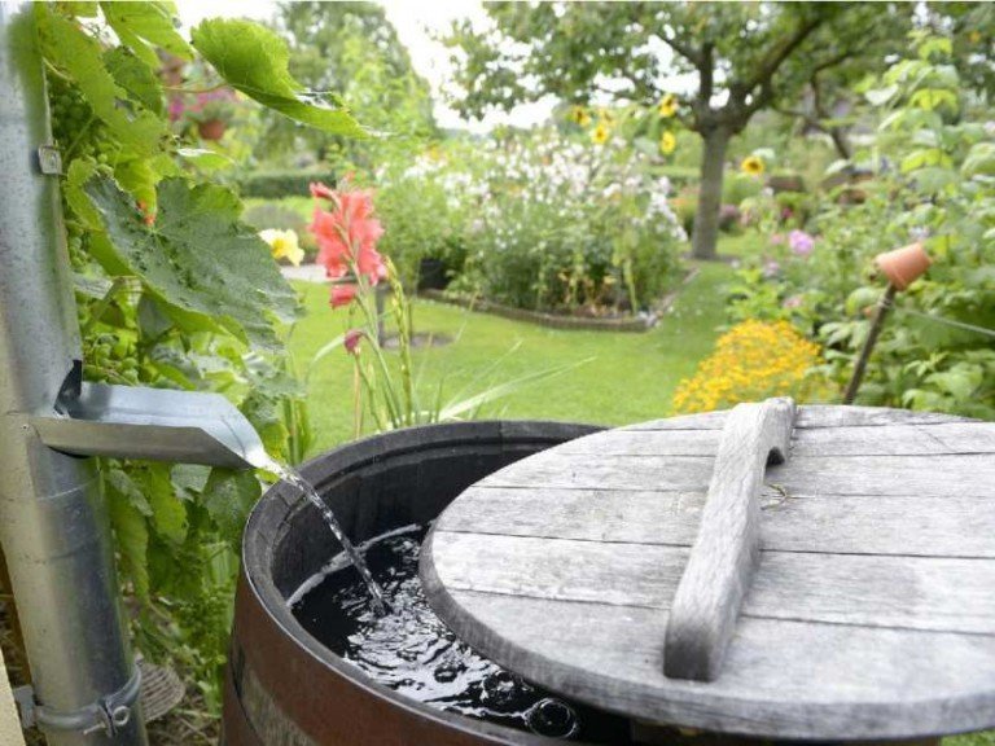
Hey, how wide's the metal stake at (869, 343)? Don't use digits.
two centimetres
Estimate the distance from the camera to the metal stake at (869, 343). Don't use digits.
two hundred forty-nine centimetres
